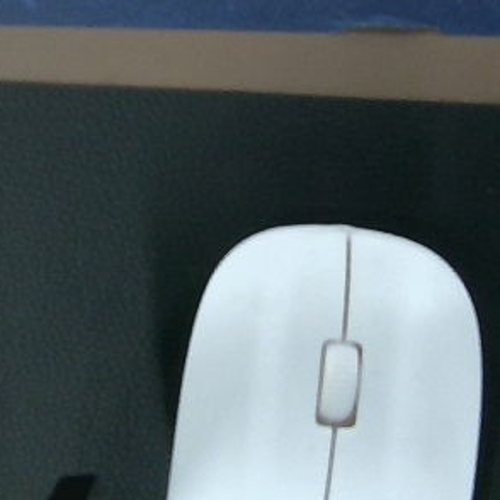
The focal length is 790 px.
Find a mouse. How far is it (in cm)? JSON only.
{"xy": [325, 446], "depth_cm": 14.4}
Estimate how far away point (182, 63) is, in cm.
15.4
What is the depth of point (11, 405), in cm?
16.3
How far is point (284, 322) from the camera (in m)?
0.143
